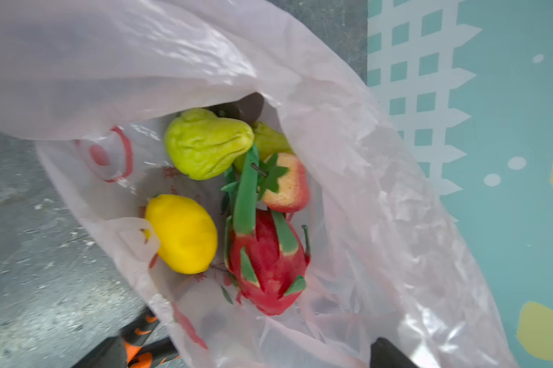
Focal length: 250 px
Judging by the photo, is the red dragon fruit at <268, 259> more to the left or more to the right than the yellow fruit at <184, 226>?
right
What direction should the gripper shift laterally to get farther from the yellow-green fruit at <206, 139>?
right
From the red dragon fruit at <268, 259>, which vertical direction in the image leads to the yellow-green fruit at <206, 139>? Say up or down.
up
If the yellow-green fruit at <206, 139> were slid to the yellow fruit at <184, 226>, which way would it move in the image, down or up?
down
